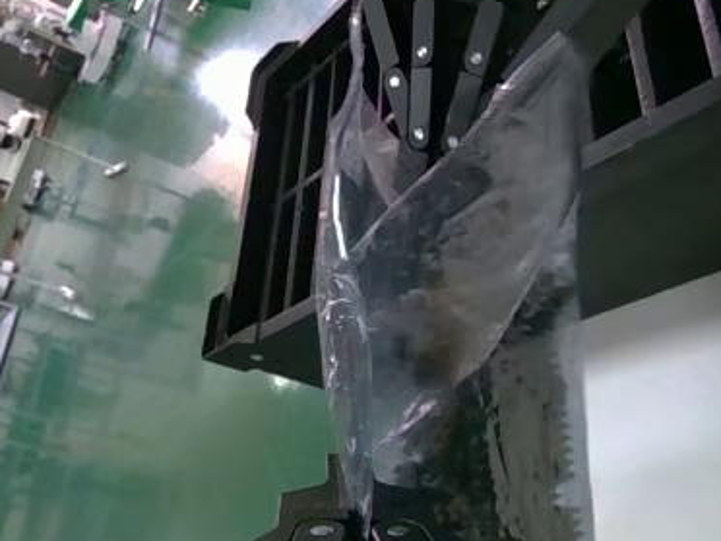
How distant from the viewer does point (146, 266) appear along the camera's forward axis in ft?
13.669

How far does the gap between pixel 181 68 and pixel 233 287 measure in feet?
15.432

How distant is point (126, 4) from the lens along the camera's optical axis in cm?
622.3

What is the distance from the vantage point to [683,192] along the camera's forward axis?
0.405m

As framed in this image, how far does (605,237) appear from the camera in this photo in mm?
450

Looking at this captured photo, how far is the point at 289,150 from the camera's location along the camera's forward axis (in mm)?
736

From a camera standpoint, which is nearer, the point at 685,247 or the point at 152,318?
the point at 685,247

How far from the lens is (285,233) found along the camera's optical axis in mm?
694

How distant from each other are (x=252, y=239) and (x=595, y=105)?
36.0 cm

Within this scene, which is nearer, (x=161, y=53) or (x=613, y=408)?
(x=613, y=408)

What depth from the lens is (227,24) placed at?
177.42 inches

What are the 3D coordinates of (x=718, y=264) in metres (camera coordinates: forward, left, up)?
(0.470, -0.215, 0.004)

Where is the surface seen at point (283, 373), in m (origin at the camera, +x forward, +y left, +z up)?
(0.670, 0.067, -0.088)

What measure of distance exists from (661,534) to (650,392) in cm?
8.2

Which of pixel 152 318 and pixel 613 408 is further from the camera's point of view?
pixel 152 318

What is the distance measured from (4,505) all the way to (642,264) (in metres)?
5.159

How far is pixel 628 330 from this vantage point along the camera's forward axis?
515 millimetres
